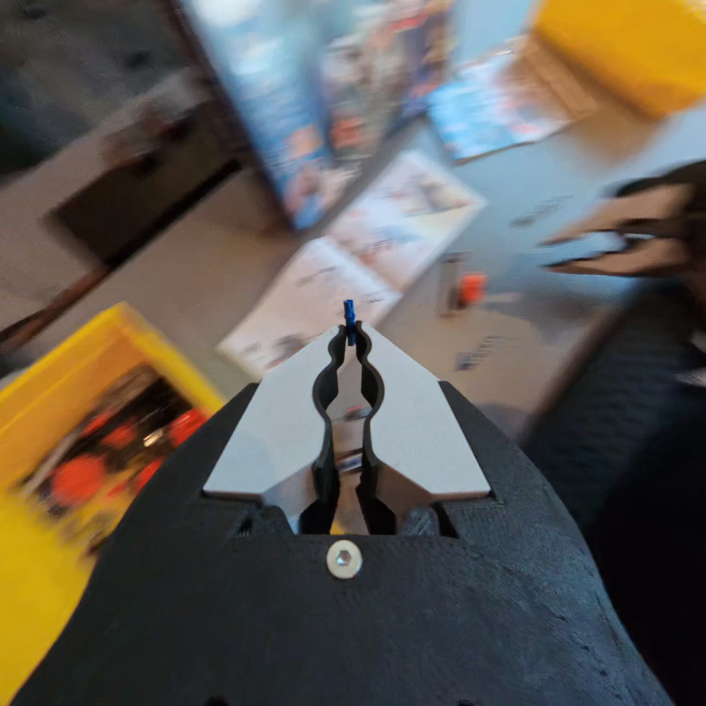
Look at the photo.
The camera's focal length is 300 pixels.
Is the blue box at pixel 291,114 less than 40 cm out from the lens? Yep.
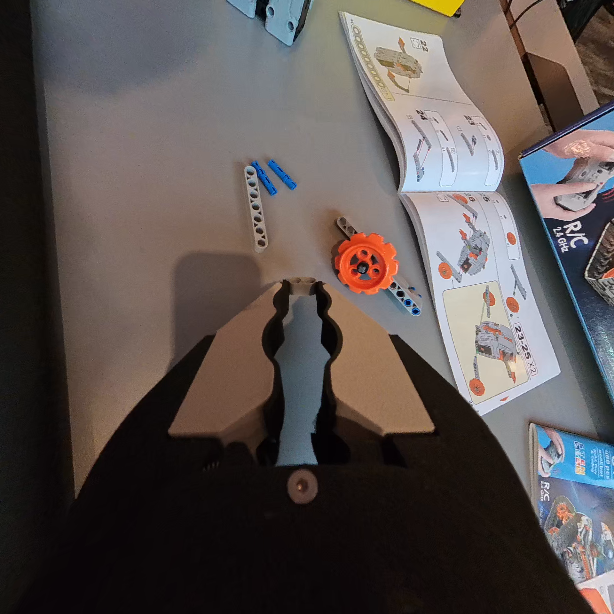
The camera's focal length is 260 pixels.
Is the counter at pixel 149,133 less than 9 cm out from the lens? Nope.
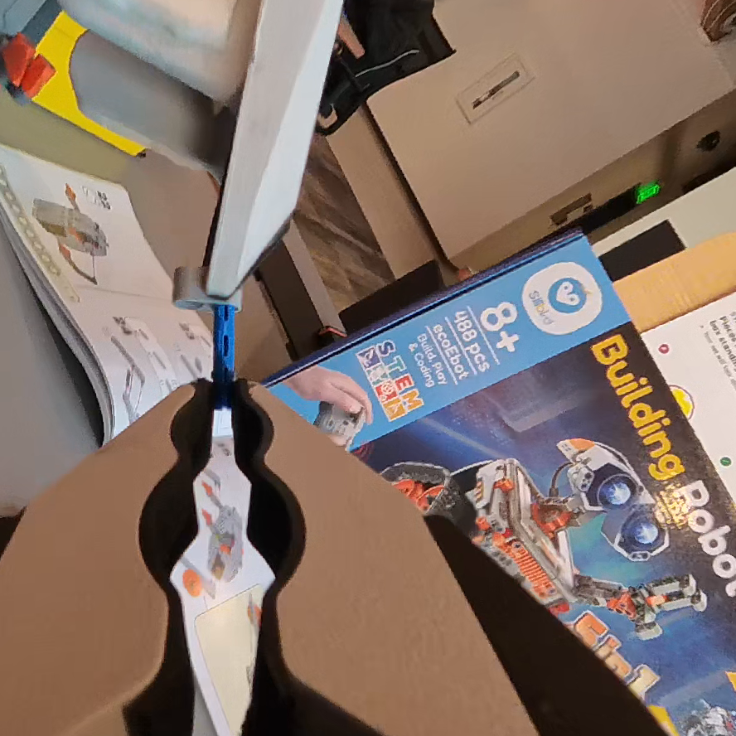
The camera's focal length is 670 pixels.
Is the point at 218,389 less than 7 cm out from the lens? Nope.
